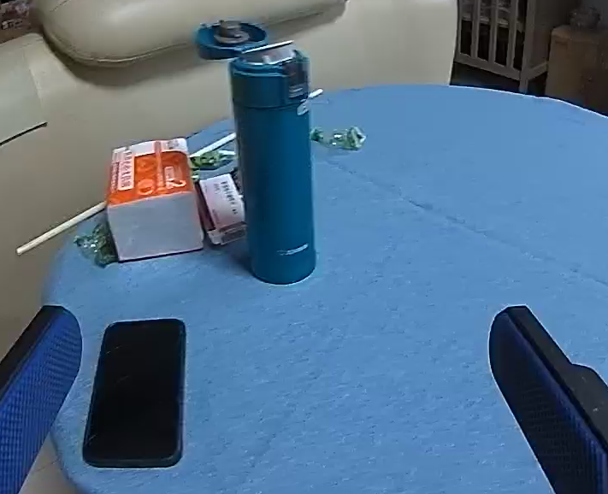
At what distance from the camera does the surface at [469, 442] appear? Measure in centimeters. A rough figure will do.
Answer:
34 cm
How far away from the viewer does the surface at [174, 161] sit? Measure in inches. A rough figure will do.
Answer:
21 in
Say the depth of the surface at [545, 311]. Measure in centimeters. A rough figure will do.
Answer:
44 cm
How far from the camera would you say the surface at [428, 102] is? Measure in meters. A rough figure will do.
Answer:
0.82 m
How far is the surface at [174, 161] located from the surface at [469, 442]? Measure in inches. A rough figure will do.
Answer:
15 in
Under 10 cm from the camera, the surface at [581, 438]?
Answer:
yes
